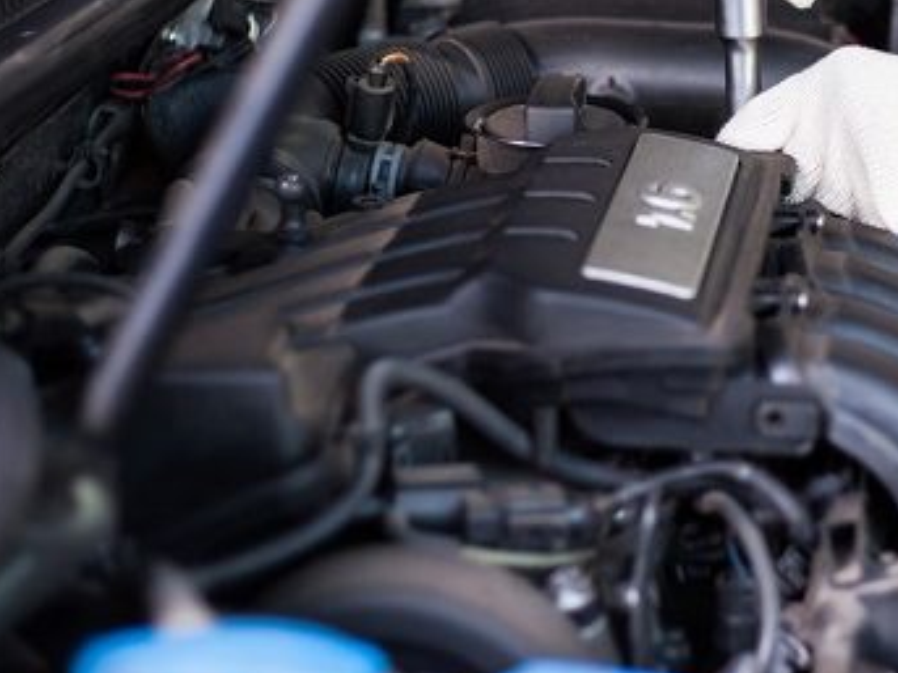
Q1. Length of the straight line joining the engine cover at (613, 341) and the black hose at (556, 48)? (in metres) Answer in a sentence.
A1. The engine cover at (613, 341) and the black hose at (556, 48) are 0.46 meters apart.

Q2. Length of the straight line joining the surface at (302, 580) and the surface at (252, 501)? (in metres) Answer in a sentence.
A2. The surface at (302, 580) and the surface at (252, 501) are 0.03 meters apart.

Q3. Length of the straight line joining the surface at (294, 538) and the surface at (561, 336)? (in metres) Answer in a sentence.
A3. The surface at (294, 538) and the surface at (561, 336) are 0.13 meters apart.

